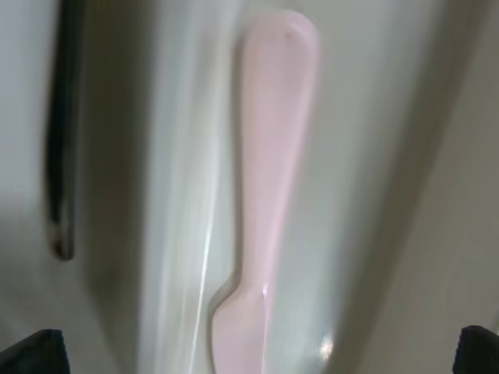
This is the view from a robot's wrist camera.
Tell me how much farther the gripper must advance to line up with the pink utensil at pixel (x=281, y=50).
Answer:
about 2.3 inches
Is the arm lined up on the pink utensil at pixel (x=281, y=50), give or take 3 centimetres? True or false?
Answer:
false
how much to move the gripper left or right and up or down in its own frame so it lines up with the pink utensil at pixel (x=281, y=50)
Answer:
0.2 inches right; 2.3 inches up
